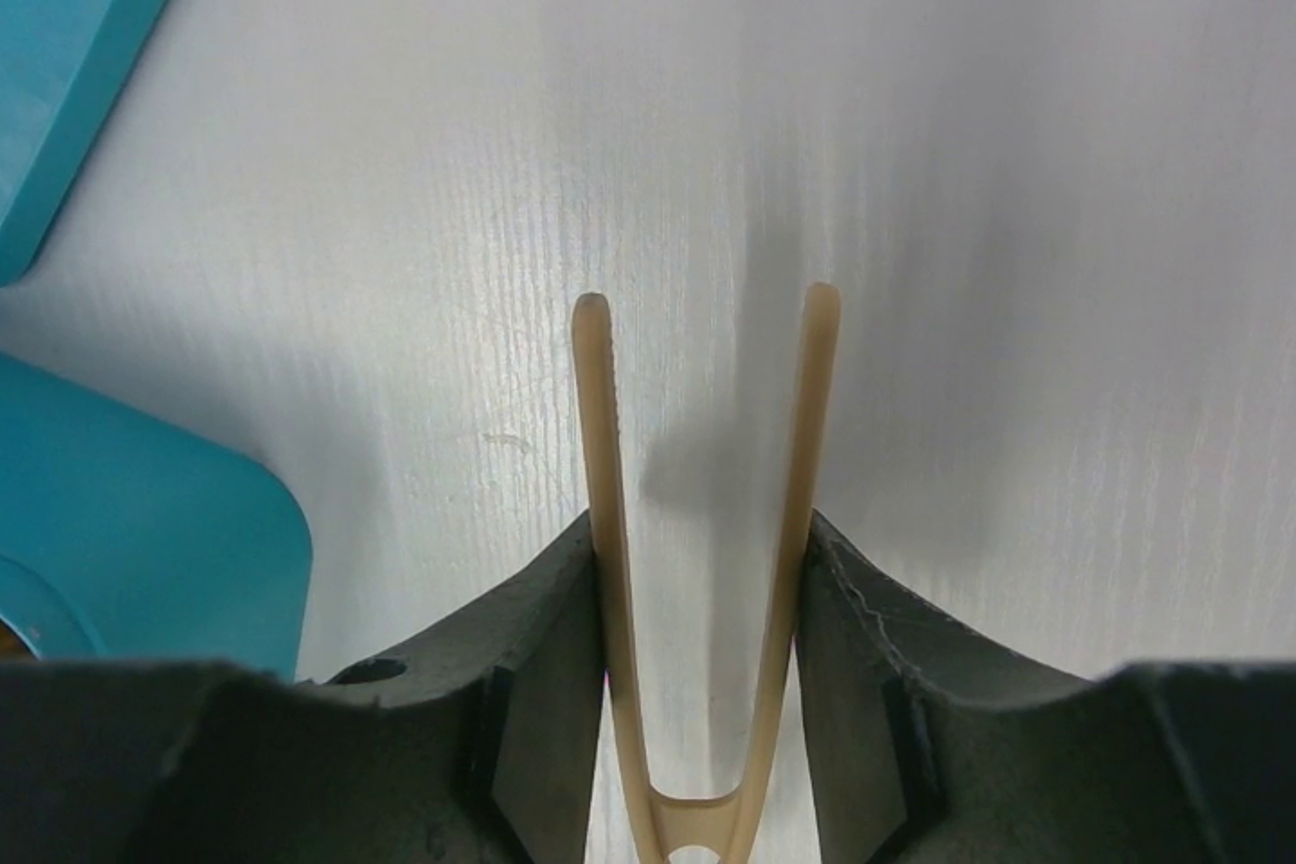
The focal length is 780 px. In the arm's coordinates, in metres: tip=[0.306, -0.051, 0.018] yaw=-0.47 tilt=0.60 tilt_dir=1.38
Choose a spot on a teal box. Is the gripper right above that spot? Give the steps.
Teal box: at (126, 531)
Going straight down, the gripper lands at: (711, 501)
Gap right in the image ≈ -0.106 m
Gap up in the image ≈ 0.000 m
Image right, in the arm's axes = (cos(yaw), sin(yaw)) = (cos(-0.47), sin(-0.47)) = (0.892, -0.453)
Image up, in the arm's axes = (-sin(yaw), cos(yaw)) = (0.453, 0.892)
Move = gap right × image right + gap up × image up = -0.106 × (0.892, -0.453) + 0.000 × (0.453, 0.892) = (-0.095, 0.048) m
Goal = tip + move = (0.306, -0.051) + (-0.095, 0.048) = (0.211, -0.003) m
Length of the move = √((-0.095)² + 0.048²) = 0.106 m
Lined up (within 0.02 m)? 0.106 ≥ 0.02, so no
